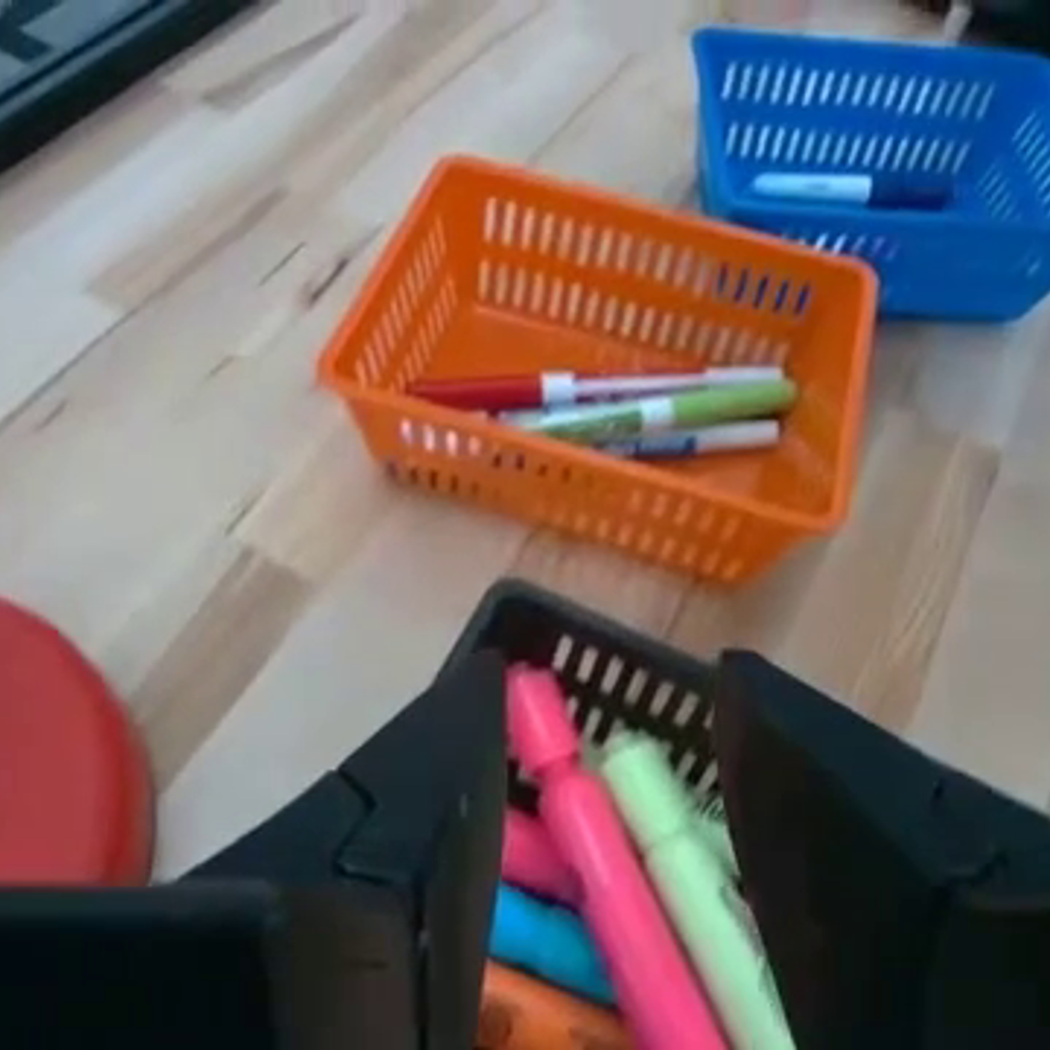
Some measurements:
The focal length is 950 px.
the orange tray near column 541, row 275 width - 15.5 cm
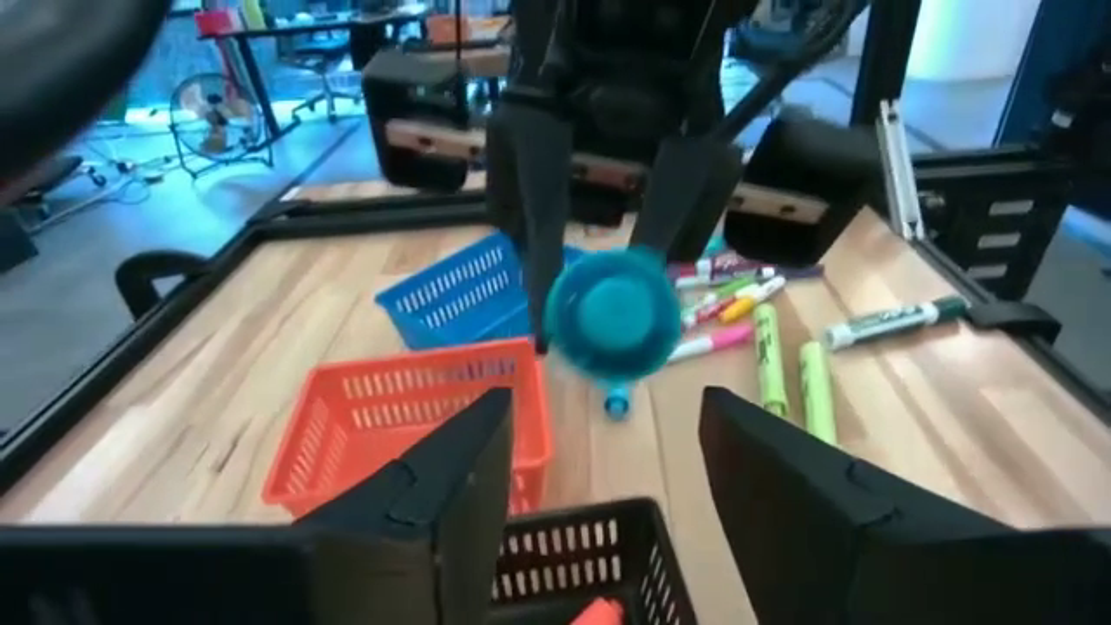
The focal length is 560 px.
the cap near column 611, row 309 width - 3.1 cm
